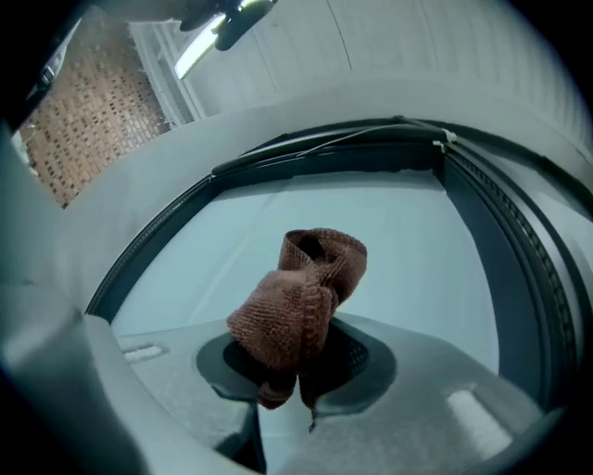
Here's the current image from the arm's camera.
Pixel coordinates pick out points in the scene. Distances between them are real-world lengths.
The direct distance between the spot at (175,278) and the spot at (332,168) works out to 0.50 meters.
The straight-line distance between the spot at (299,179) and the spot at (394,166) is 0.27 meters.
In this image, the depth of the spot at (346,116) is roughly 0.87 meters.
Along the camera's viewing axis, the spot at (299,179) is 0.42 meters out.
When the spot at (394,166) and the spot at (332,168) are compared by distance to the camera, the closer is the spot at (394,166).
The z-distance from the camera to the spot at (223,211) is 0.43 meters.
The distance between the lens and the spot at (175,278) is 0.25 meters.
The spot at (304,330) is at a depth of 0.05 meters.
